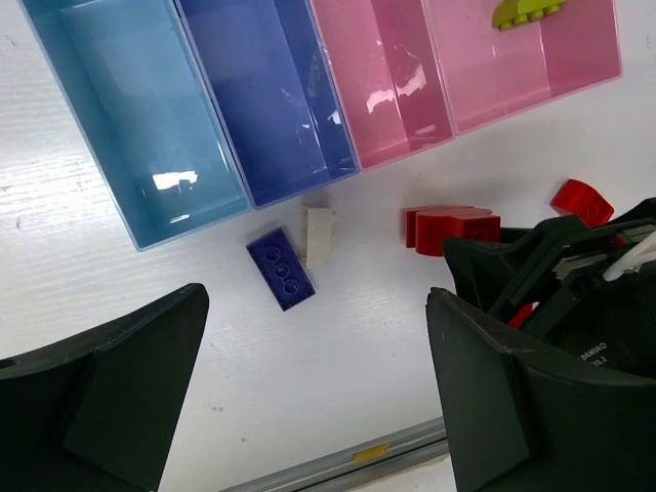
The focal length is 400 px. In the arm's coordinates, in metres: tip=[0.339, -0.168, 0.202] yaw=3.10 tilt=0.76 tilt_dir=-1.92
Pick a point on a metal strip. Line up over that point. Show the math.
Metal strip: at (308, 468)
Spot straight below the gripper: (257, 232)
Gap right in the picture ≈ 0.042 m
Gap up in the picture ≈ -0.233 m
Picture right, in the arm's axes = (cos(yaw), sin(yaw)) = (cos(3.10), sin(3.10)) = (-0.999, 0.042)
Picture up, in the arm's axes = (-sin(yaw), cos(yaw)) = (-0.042, -0.999)
Move = gap right · picture right + gap up · picture up = 0.042 · (-0.999, 0.042) + (-0.233) · (-0.042, -0.999) = (-0.032, 0.235) m
New position = tip + move = (0.339, -0.168) + (-0.032, 0.235) = (0.307, 0.067) m
Length of the move = √((-0.032)² + 0.235²) = 0.237 m
Lined up before moving (within 0.02 m)? 0.237 ≥ 0.02, so no
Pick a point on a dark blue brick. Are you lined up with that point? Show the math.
Dark blue brick: at (280, 269)
Spot straight below the gripper: (257, 232)
Gap right in the picture ≈ 0.016 m
Gap up in the picture ≈ -0.030 m
Picture right, in the arm's axes = (cos(yaw), sin(yaw)) = (cos(3.10), sin(3.10)) = (-0.999, 0.042)
Picture up, in the arm's axes = (-sin(yaw), cos(yaw)) = (-0.042, -0.999)
Move = gap right · picture right + gap up · picture up = 0.016 · (-0.999, 0.042) + (-0.030) · (-0.042, -0.999) = (-0.015, 0.031) m
New position = tip + move = (0.339, -0.168) + (-0.015, 0.031) = (0.324, -0.137) m
Length of the move = √((-0.015)² + 0.031²) = 0.034 m
Lined up (within 0.02 m)? 0.034 ≥ 0.02, so no
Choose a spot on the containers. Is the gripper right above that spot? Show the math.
Containers: at (133, 113)
Spot straight below the gripper: (257, 232)
Gap right in the picture ≈ -0.087 m
Gap up in the picture ≈ 0.089 m
Picture right, in the arm's axes = (cos(yaw), sin(yaw)) = (cos(3.10), sin(3.10)) = (-0.999, 0.042)
Picture up, in the arm's axes = (-sin(yaw), cos(yaw)) = (-0.042, -0.999)
Move = gap right · picture right + gap up · picture up = -0.087 · (-0.999, 0.042) + 0.089 · (-0.042, -0.999) = (0.083, -0.093) m
New position = tip + move = (0.339, -0.168) + (0.083, -0.093) = (0.422, -0.261) m
Length of the move = √(0.083² + (-0.093)²) = 0.125 m
Lined up (within 0.02 m)? 0.125 ≥ 0.02, so no
